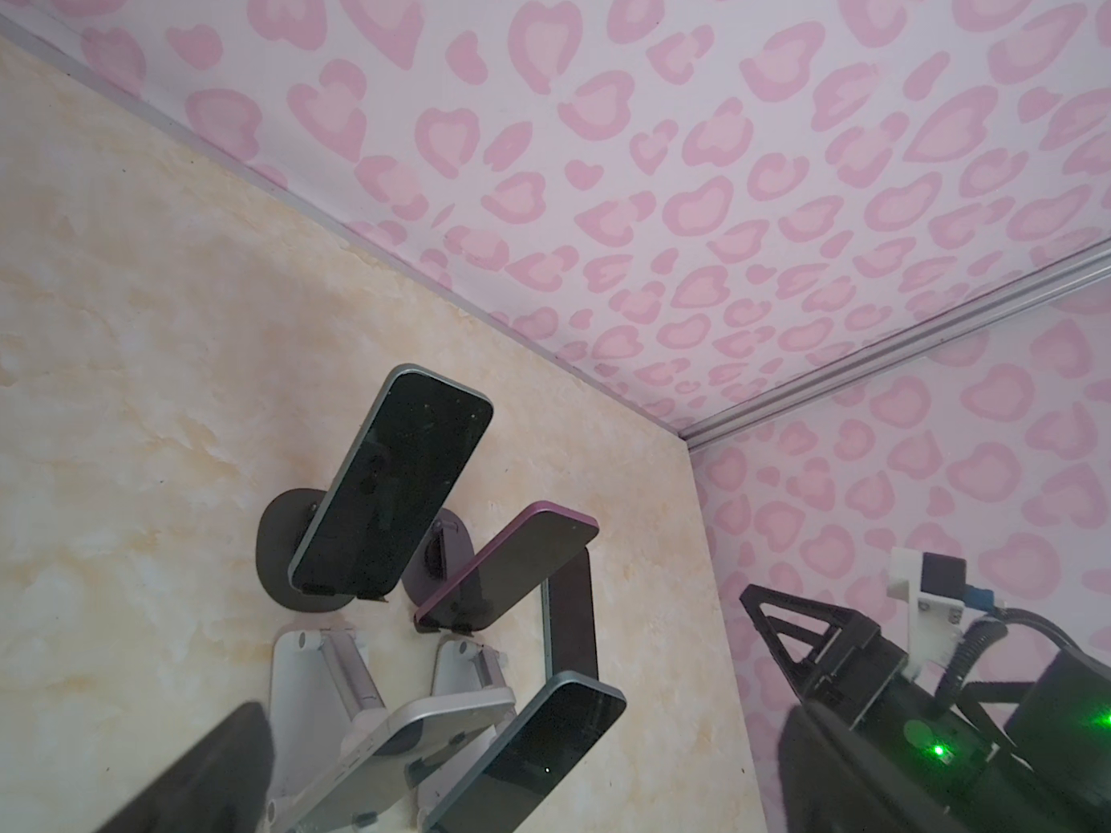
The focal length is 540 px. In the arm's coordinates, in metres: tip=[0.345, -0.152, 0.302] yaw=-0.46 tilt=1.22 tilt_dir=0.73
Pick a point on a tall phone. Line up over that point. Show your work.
Tall phone: at (425, 424)
Spot straight below the gripper: (86, 792)
Offset right in the image ~ 0.068 m
Offset up in the image ~ 0.163 m
Image right, in the arm's axes = (cos(yaw), sin(yaw)) = (cos(-0.46), sin(-0.46)) = (0.896, -0.444)
Image up, in the arm's axes = (-sin(yaw), cos(yaw)) = (0.444, 0.896)
Move = offset right * image right + offset up * image up = 0.068 * (0.896, -0.444) + 0.163 * (0.444, 0.896) = (0.133, 0.116) m
New position = tip + move = (0.345, -0.152) + (0.133, 0.116) = (0.478, -0.036) m
Distance to move = sqrt(0.133**2 + 0.116**2) = 0.176 m
Already lined up (within 0.02 m)? 0.176 >= 0.02, so no
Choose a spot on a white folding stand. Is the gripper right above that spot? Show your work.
White folding stand: at (468, 665)
Spot straight below the gripper: (86, 792)
Offset right in the image ~ 0.221 m
Offset up in the image ~ 0.084 m
Image right, in the arm's axes = (cos(yaw), sin(yaw)) = (cos(-0.46), sin(-0.46)) = (0.896, -0.444)
Image up, in the arm's axes = (-sin(yaw), cos(yaw)) = (0.444, 0.896)
Move = offset right * image right + offset up * image up = 0.221 * (0.896, -0.444) + 0.084 * (0.444, 0.896) = (0.235, -0.023) m
New position = tip + move = (0.345, -0.152) + (0.235, -0.023) = (0.580, -0.175) m
Distance to move = sqrt(0.235**2 + (-0.023)**2) = 0.236 m
Lined up (within 0.02 m)? 0.236 >= 0.02, so no
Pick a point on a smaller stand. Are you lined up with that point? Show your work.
Smaller stand: at (446, 552)
Spot straight below the gripper: (86, 792)
Offset right in the image ~ 0.188 m
Offset up in the image ~ 0.162 m
Image right, in the arm's axes = (cos(yaw), sin(yaw)) = (cos(-0.46), sin(-0.46)) = (0.896, -0.444)
Image up, in the arm's axes = (-sin(yaw), cos(yaw)) = (0.444, 0.896)
Move = offset right * image right + offset up * image up = 0.188 * (0.896, -0.444) + 0.162 * (0.444, 0.896) = (0.240, 0.062) m
New position = tip + move = (0.345, -0.152) + (0.240, 0.062) = (0.585, -0.090) m
Distance to move = sqrt(0.240**2 + 0.062**2) = 0.248 m
Lined up (within 0.02 m)? 0.248 >= 0.02, so no
